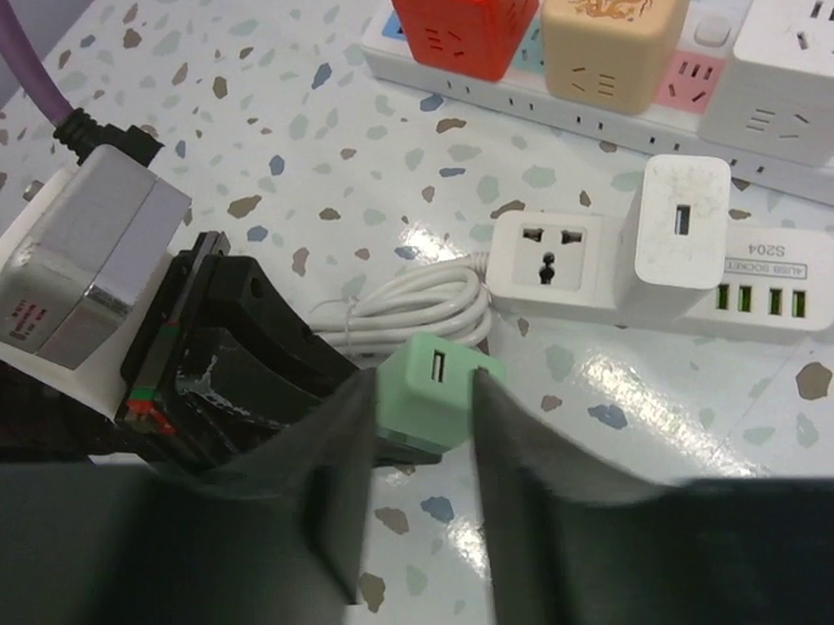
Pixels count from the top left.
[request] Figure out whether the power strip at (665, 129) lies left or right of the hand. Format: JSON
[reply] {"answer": "right"}
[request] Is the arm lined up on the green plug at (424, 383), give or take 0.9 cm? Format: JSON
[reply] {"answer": false}
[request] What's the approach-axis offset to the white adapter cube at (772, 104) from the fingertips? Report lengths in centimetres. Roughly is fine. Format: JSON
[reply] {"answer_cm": 13}
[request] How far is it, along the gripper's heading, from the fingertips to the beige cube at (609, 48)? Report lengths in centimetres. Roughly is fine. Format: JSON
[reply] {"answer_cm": 16}
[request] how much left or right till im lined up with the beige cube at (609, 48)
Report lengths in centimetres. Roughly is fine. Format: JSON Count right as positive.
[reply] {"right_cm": 8}
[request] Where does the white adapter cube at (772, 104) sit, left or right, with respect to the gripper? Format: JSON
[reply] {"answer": "right"}
